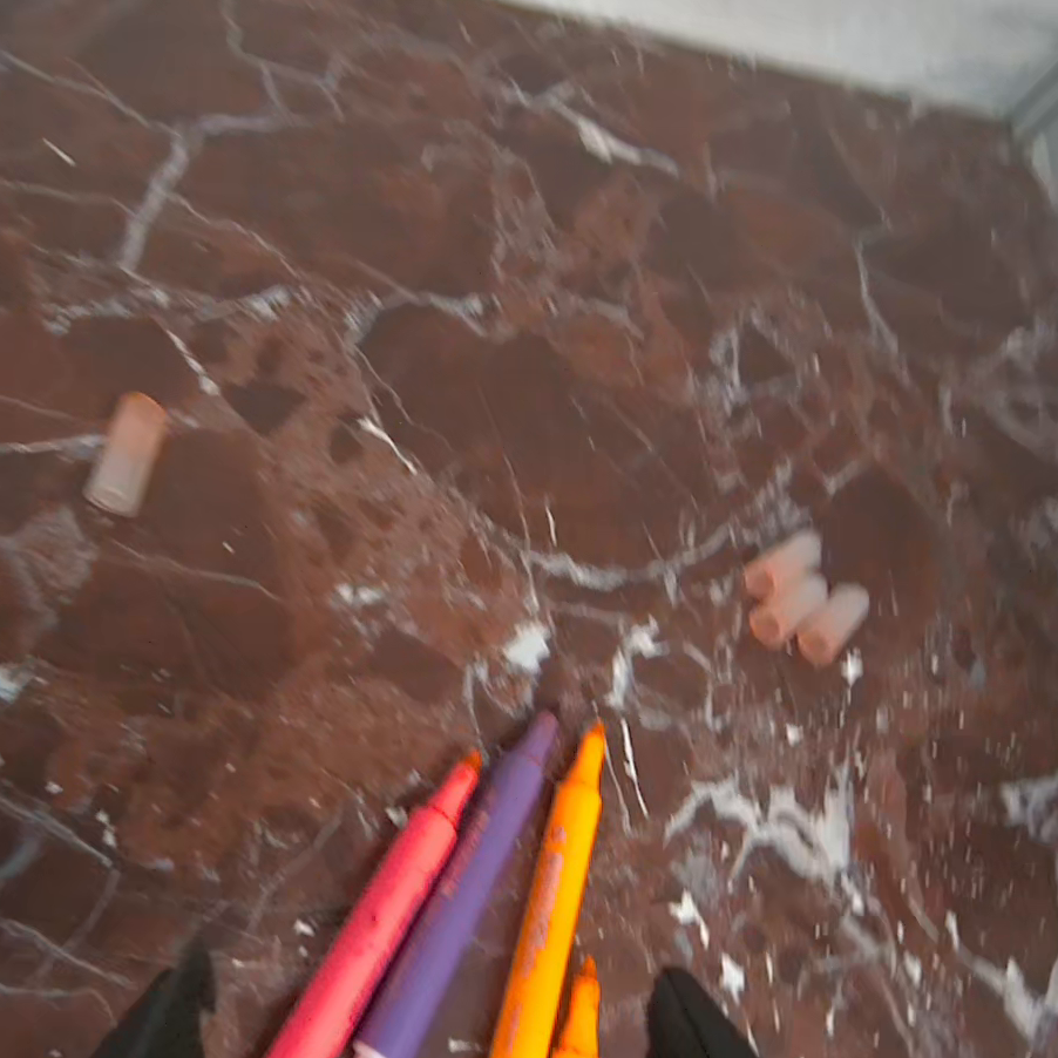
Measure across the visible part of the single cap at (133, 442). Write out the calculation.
True size ≈ 3.9 cm
Opposite edges: (106, 511), (151, 398)
Apparent size = √((151 - 106)² + (511 - 398)²) = 122 px
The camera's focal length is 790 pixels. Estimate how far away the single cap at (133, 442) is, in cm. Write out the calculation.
Distance = focal length · true size / apparent size = 790 · 3.9 / 122 = 25.3 cm
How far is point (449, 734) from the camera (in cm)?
27.1
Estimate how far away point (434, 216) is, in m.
0.370
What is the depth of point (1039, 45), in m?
0.644
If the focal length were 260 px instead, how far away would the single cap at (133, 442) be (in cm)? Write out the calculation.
Distance = focal length · true size / apparent size = 260 · 3.9 / 122 = 8.3 cm
